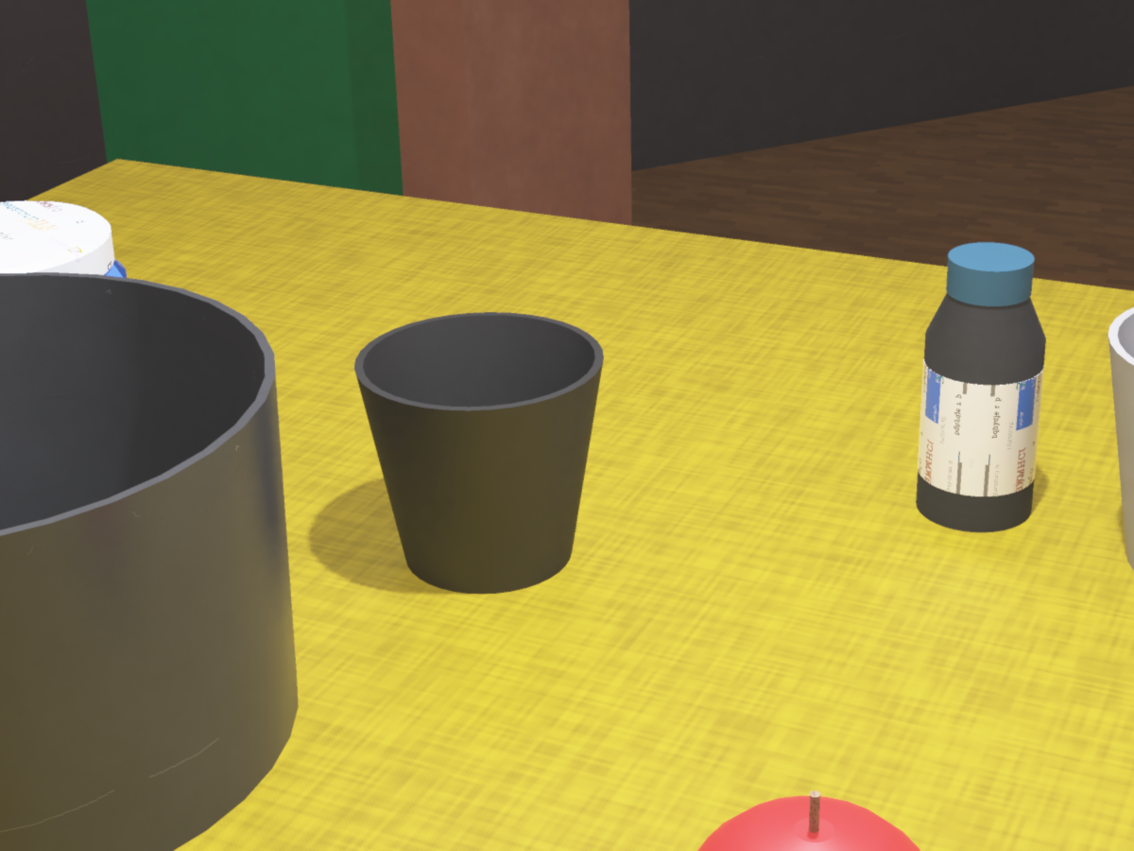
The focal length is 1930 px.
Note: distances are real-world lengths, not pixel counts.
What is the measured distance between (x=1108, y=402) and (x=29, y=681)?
484 millimetres

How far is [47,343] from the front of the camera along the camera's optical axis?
0.66 metres

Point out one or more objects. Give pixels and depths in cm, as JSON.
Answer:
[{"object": "cup", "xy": [488, 462], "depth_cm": 64.6}]

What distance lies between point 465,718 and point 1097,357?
0.38 metres

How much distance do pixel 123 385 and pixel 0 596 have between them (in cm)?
18.1

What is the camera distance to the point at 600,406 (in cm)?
81.9

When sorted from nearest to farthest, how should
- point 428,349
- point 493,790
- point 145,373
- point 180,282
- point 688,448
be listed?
1. point 493,790
2. point 145,373
3. point 428,349
4. point 688,448
5. point 180,282

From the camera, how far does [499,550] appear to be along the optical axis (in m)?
0.67

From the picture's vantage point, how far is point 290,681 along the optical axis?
0.60m

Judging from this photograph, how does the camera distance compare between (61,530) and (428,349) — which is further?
(428,349)

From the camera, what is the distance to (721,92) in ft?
12.16

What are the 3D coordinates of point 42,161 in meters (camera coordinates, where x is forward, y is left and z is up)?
(3.203, 0.871, 0.438)

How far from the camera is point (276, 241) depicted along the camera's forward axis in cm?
101.9

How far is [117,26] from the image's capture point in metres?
3.13

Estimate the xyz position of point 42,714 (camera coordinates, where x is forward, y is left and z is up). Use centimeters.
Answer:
(50.7, 13.8, -7.6)

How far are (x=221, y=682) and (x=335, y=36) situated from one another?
2.51 metres

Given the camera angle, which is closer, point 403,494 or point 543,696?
point 543,696

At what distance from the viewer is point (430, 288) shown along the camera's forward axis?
3.117 ft
